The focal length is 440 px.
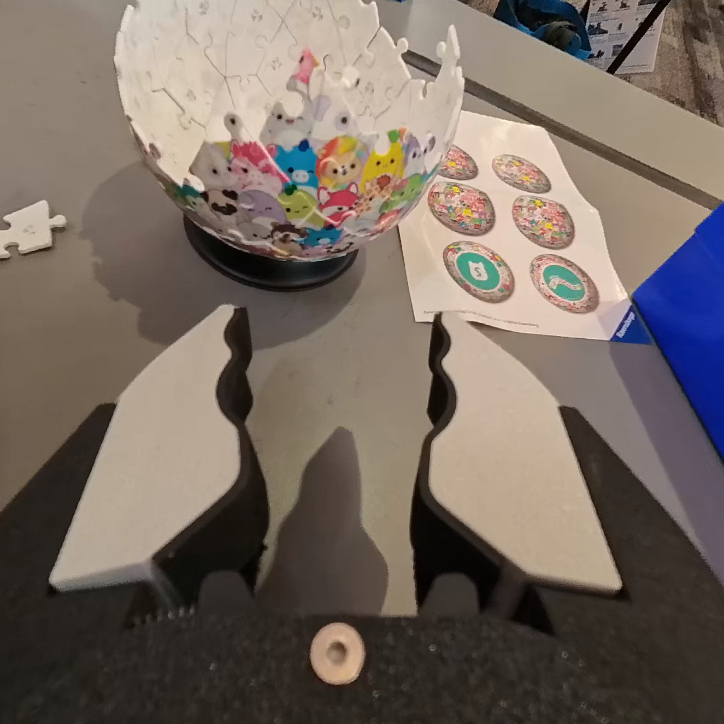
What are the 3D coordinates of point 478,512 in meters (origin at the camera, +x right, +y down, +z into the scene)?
(0.018, 0.023, 0.071)

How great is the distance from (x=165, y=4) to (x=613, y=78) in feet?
1.565

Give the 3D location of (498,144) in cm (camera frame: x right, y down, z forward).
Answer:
(10.1, -16.6, 33.3)

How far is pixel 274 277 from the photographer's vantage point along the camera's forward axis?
8.06 inches

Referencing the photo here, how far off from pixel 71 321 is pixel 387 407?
0.443 ft

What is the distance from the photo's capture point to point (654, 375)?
0.252 m

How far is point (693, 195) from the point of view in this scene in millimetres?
377

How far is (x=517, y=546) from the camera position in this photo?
6.7 cm

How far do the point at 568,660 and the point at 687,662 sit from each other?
0.017m

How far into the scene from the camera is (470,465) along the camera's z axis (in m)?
0.079

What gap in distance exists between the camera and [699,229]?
0.236m

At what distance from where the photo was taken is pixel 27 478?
0.141m

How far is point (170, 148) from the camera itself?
15.2cm

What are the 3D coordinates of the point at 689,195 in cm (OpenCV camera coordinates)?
(26.9, -13.9, 37.4)

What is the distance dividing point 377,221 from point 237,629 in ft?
0.457

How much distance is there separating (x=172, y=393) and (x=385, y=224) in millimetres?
109

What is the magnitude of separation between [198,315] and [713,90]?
3506 mm

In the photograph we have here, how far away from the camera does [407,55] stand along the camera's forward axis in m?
0.365
